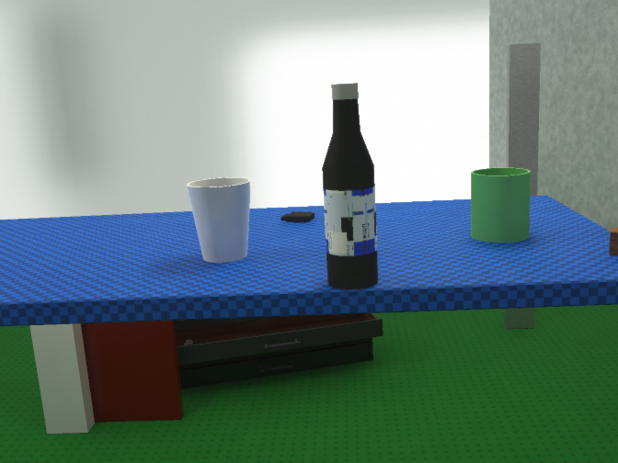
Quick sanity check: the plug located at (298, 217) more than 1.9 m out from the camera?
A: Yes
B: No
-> B
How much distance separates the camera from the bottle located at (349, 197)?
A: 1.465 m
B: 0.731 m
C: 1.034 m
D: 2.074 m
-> B
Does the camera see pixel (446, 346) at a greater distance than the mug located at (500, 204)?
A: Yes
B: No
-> A
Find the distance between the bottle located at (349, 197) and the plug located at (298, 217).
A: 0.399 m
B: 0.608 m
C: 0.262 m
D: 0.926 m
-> A
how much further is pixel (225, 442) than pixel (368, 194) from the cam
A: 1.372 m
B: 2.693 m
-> A
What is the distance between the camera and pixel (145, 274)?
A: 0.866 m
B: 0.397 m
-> A
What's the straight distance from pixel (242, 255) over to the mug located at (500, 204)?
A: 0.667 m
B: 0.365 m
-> B
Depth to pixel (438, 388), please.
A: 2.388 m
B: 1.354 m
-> A
